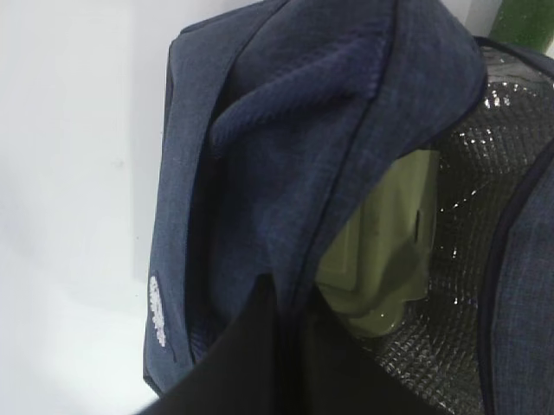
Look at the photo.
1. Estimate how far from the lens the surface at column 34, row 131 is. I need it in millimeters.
319 millimeters
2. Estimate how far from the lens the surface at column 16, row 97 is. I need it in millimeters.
317 millimeters
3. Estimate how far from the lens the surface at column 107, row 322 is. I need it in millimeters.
332 millimeters
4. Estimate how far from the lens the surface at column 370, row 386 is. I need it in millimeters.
68 millimeters
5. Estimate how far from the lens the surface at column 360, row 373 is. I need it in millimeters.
72 millimeters
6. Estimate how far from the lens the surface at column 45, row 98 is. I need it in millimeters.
317 millimeters
